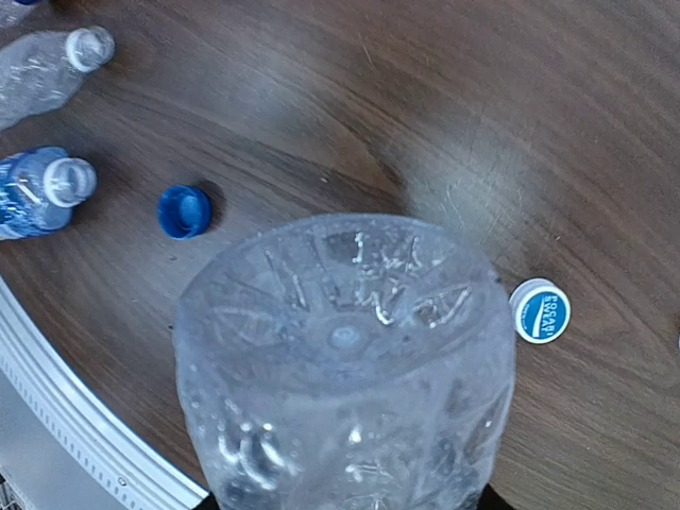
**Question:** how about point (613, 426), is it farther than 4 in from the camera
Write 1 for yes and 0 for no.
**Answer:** 1

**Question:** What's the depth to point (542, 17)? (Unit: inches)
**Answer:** 5.7 in

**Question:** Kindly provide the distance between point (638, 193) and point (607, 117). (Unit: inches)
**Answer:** 1.7 in

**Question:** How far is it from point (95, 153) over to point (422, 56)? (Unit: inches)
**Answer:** 8.9 in

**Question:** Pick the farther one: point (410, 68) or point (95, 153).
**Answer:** Point (95, 153)

